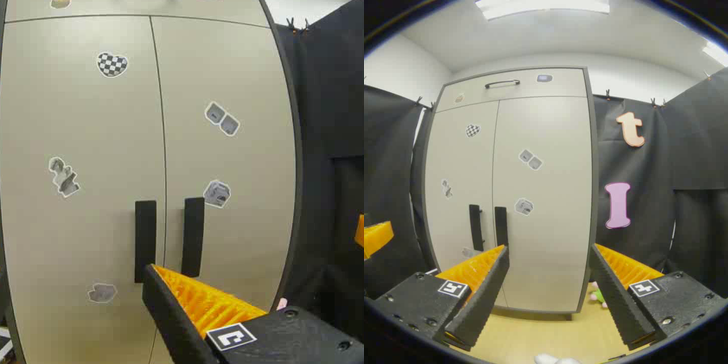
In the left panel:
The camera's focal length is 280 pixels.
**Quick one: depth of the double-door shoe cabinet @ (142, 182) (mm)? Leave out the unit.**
408

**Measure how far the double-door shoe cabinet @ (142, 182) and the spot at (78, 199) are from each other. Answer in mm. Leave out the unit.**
98

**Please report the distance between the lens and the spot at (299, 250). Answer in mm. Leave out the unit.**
1031

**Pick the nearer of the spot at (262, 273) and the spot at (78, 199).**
spot at (78, 199)

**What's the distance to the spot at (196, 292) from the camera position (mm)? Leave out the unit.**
125

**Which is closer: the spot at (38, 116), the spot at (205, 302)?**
spot at (205, 302)

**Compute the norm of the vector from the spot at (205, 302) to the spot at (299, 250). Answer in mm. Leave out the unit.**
1067

